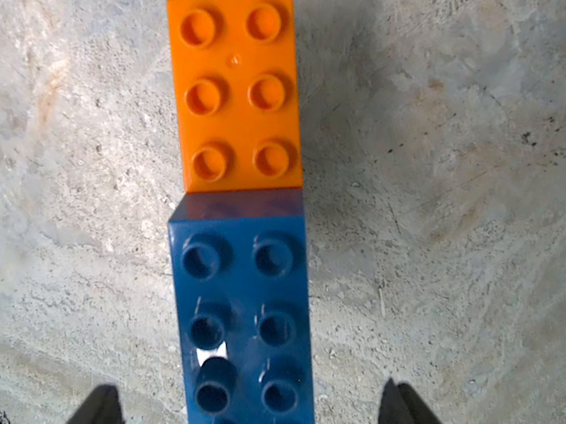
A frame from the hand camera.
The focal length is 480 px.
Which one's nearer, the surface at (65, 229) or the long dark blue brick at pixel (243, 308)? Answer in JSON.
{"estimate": "long dark blue brick at pixel (243, 308)"}

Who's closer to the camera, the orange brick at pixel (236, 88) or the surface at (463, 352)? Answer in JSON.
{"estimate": "orange brick at pixel (236, 88)"}

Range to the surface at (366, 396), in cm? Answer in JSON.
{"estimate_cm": 21.5}

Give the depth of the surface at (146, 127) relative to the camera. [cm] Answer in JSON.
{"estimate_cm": 17.9}

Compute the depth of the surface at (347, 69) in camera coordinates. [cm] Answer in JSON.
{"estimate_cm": 17.4}

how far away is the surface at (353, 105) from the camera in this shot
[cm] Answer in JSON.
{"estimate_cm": 17.8}

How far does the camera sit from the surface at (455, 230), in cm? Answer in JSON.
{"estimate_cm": 19.4}

